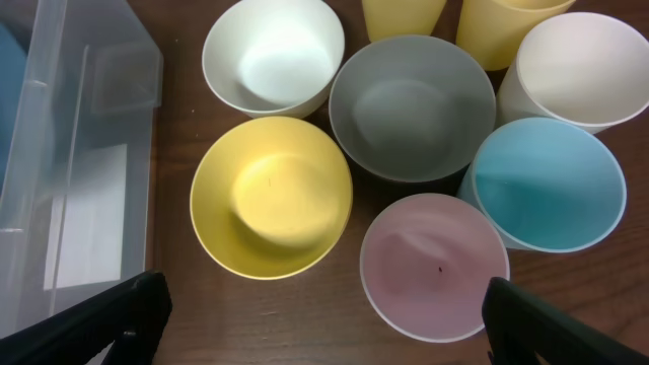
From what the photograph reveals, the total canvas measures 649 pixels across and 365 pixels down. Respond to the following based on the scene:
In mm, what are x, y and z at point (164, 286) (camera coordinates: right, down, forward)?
(-46, 31, 96)

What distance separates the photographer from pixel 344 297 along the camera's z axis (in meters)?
0.251

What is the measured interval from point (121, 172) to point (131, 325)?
0.264 m

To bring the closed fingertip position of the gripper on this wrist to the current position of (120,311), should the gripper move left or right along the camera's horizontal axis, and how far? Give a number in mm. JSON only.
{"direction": "left", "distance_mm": 46}

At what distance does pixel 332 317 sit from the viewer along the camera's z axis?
24.8cm

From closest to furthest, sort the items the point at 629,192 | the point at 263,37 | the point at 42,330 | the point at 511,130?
the point at 42,330, the point at 511,130, the point at 629,192, the point at 263,37

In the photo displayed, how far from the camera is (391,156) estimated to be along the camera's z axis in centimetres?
27.6

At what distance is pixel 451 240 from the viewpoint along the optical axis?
230mm

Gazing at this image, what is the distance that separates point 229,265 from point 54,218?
0.194 metres

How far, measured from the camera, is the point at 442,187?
0.856ft

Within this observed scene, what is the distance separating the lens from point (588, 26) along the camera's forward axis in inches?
8.13

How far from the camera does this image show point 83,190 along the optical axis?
300 millimetres

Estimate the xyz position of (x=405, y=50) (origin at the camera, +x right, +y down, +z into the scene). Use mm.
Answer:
(67, -105, 264)

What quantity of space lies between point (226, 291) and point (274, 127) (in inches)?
5.37

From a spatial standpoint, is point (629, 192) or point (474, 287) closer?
point (474, 287)

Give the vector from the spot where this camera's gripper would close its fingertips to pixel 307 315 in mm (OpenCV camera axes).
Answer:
(-10, 68, 156)

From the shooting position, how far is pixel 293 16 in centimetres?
29.7

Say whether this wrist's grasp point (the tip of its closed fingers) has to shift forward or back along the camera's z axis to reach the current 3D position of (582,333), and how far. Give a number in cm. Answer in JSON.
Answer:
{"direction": "back", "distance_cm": 3.2}

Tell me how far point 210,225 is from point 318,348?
0.122 meters

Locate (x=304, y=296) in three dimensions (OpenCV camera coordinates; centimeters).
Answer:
(-1.3, 9.0, 25.5)

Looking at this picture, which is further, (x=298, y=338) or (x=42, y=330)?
(x=298, y=338)

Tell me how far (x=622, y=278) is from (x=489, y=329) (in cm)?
21.7

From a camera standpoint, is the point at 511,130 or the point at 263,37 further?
the point at 263,37

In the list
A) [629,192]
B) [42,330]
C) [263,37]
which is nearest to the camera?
[42,330]

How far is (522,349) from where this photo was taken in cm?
8.1

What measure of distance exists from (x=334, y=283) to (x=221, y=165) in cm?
12.7

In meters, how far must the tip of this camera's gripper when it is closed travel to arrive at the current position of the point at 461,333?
0.106
